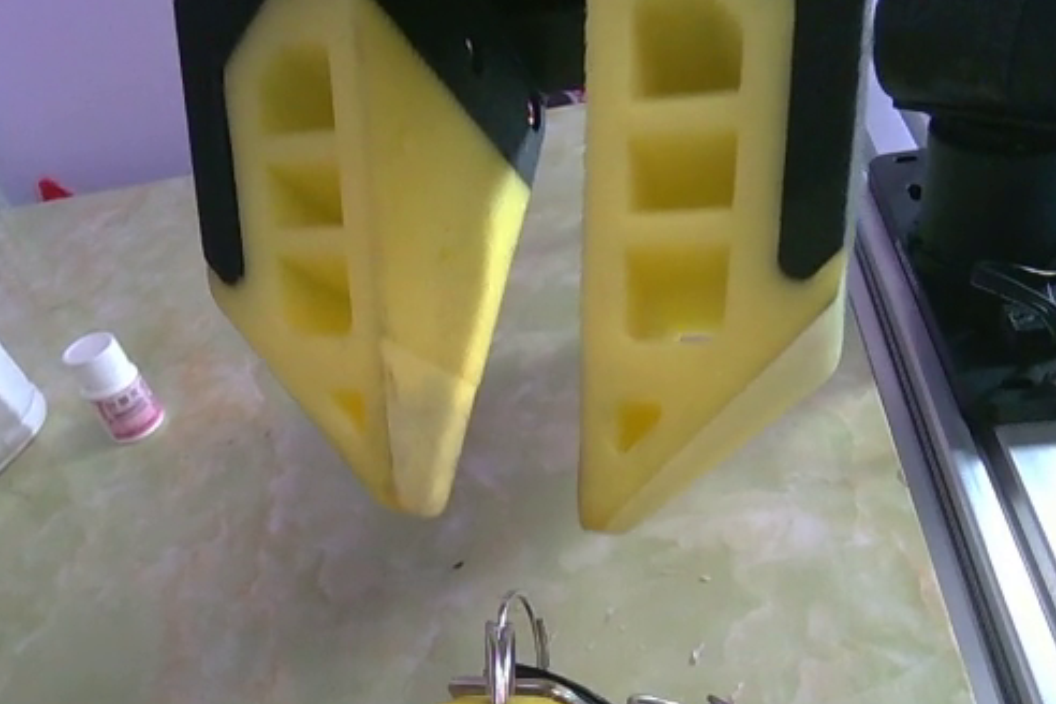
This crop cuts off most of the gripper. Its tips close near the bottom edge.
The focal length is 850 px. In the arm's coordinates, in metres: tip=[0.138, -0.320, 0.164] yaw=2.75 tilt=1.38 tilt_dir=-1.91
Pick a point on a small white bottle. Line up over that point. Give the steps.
Small white bottle: at (110, 378)
Where the gripper would land: below the image
Error right in the image ≈ -0.220 m
Error up in the image ≈ 0.262 m
Image right, in the arm's axes = (cos(yaw), sin(yaw)) = (cos(2.75), sin(2.75)) = (-0.924, 0.382)
Image up, in the arm's axes = (-sin(yaw), cos(yaw)) = (-0.382, -0.924)
Move = error right × image right + error up × image up = -0.220 × (-0.924, 0.382) + 0.262 × (-0.382, -0.924) = (0.103, -0.326) m
Target = tip + move = (0.138, -0.320) + (0.103, -0.326) = (0.241, -0.646) m
Distance to move = √(0.103² + (-0.326)²) = 0.342 m
Already lined up (within 0.02 m)? 0.342 ≥ 0.02, so no
